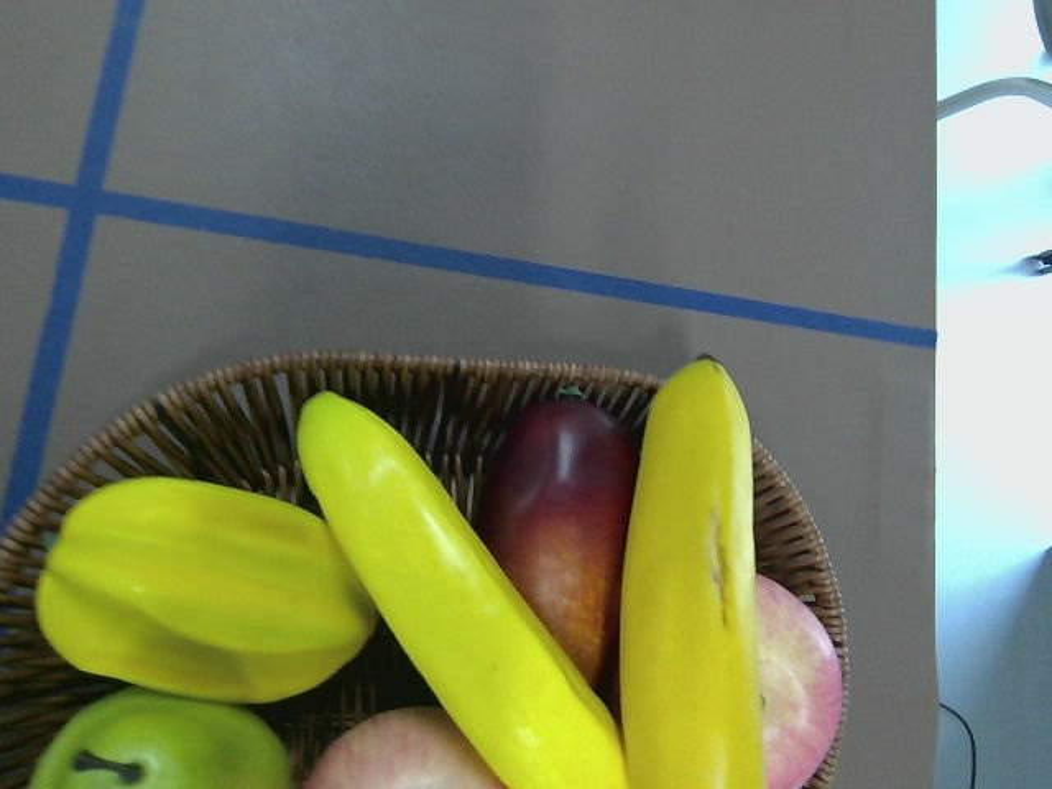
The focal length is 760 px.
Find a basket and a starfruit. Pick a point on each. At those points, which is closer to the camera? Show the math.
Basket: at (214, 413), depth ~ 24.9 cm
Starfruit: at (198, 584), depth ~ 20.5 cm
Depths: 20.5 < 24.9
Answer: starfruit
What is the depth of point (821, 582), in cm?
27.8
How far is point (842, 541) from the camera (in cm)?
34.7
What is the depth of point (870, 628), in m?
0.347
